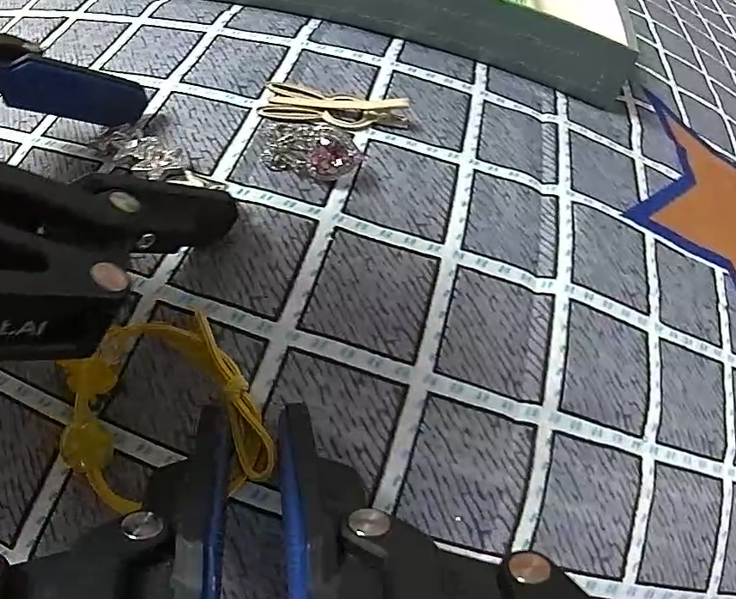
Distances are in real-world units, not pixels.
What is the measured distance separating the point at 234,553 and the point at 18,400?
71mm

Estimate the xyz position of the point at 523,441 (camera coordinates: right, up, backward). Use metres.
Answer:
(0.044, -0.038, -0.137)

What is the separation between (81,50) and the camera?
0.19 meters

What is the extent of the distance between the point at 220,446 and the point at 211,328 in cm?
4.7

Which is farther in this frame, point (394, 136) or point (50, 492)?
point (394, 136)

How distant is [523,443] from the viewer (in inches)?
5.38

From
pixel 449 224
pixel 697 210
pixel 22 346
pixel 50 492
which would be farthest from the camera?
pixel 697 210

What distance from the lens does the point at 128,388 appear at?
126mm

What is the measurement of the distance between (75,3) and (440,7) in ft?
0.60

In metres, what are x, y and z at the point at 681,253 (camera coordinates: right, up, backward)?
(0.127, 0.017, -0.184)

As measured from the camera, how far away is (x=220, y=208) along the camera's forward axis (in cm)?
14.0

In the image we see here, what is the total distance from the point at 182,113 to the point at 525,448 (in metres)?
0.16

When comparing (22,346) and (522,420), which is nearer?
(22,346)

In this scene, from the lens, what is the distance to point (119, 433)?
0.394 ft

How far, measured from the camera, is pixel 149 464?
0.12 metres

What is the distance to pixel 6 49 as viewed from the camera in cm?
11.8

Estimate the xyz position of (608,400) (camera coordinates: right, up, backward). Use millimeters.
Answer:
(74, -30, -147)

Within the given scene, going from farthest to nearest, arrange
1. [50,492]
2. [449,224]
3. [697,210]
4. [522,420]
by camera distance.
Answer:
[697,210] > [449,224] > [522,420] > [50,492]

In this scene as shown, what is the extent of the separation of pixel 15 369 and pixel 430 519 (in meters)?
0.12

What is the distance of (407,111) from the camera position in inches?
7.64

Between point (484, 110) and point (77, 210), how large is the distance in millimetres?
163

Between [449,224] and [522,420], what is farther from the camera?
[449,224]

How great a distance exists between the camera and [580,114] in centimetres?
21.3
